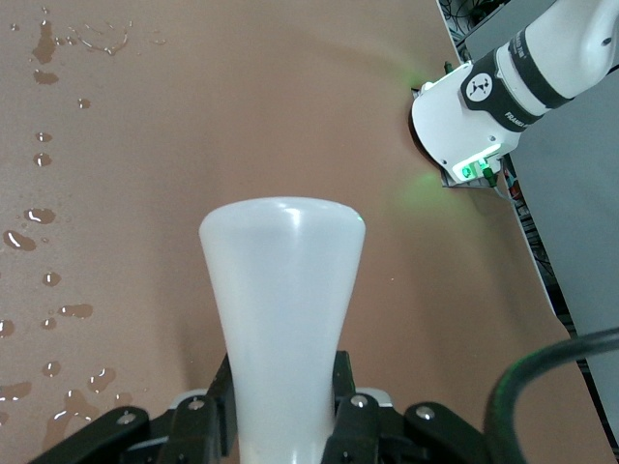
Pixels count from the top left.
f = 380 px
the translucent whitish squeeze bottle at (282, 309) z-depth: 128 mm
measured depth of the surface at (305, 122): 478 mm
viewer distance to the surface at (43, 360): 261 mm
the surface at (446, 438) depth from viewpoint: 97 mm
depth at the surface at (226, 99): 421 mm
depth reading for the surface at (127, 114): 351 mm
